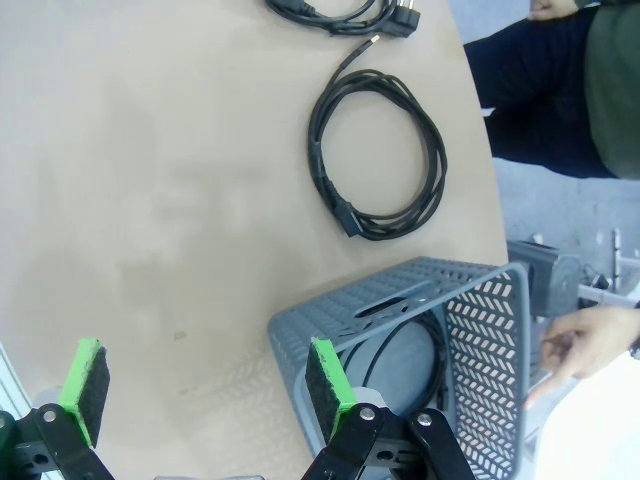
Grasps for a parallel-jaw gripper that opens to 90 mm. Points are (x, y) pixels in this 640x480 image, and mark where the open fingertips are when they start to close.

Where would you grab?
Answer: [[324, 221], [365, 200]]

